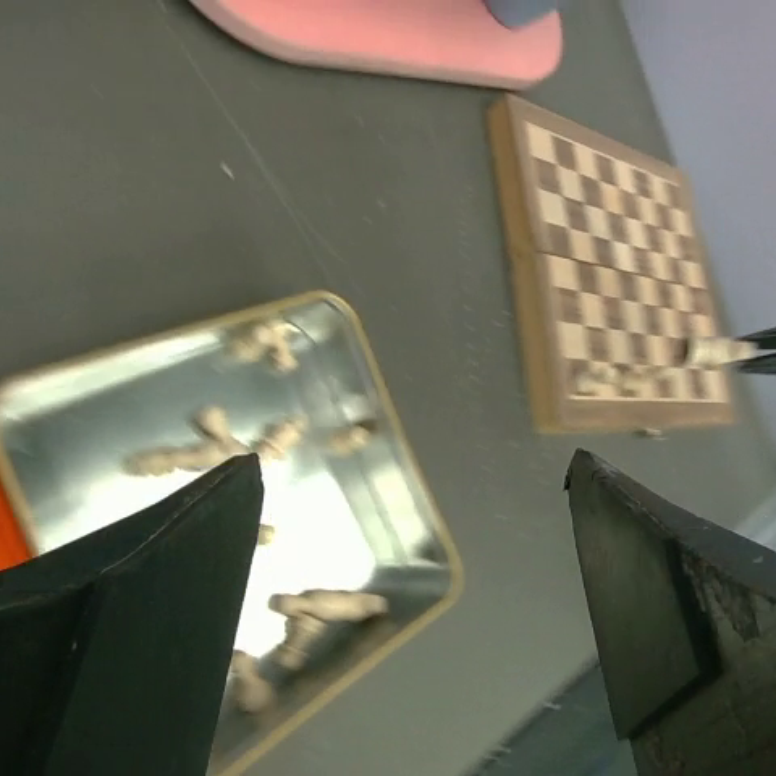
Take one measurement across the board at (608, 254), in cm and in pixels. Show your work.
Physical size ≈ 28.8 cm
Opposite edges: (590, 129), (634, 428)
Size in the image = √((634 − 590)² + (428 − 129)²) = 302 px
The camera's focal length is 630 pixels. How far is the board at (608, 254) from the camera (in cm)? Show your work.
Depth = focal length × physical size ÷ size in the image = 630 × 28.8 ÷ 302 = 60.1 cm
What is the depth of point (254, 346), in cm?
34.2
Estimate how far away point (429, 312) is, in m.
0.46
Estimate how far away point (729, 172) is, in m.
0.76
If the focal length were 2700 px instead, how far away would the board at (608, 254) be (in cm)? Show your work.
Depth = focal length × physical size ÷ size in the image = 2700 × 28.8 ÷ 302 = 257.5 cm
